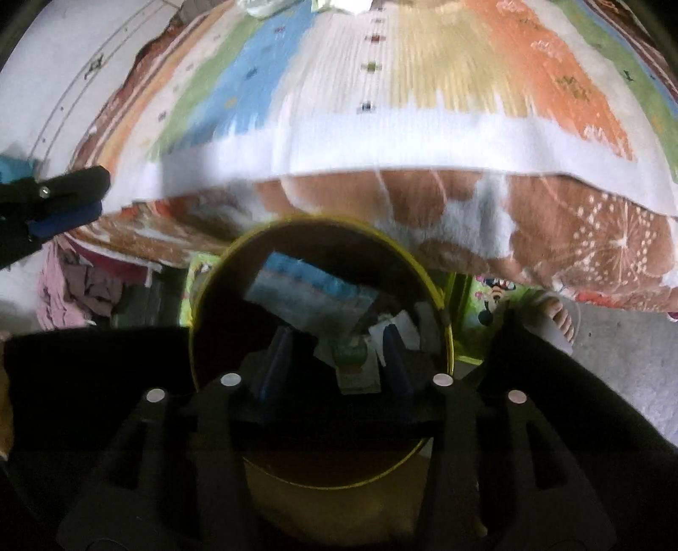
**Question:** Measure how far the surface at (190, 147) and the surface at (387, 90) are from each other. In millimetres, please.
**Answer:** Roughly 196 millimetres in a straight line.

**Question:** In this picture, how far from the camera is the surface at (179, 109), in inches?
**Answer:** About 10.3 inches from the camera.

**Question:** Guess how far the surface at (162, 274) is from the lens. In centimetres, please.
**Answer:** Around 78.4 centimetres.

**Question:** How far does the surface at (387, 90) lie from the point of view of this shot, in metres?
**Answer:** Around 0.154 metres.

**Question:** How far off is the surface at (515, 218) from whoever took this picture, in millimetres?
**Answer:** Looks like 148 millimetres.

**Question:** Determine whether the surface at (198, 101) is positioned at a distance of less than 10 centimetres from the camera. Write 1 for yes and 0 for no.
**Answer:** 0

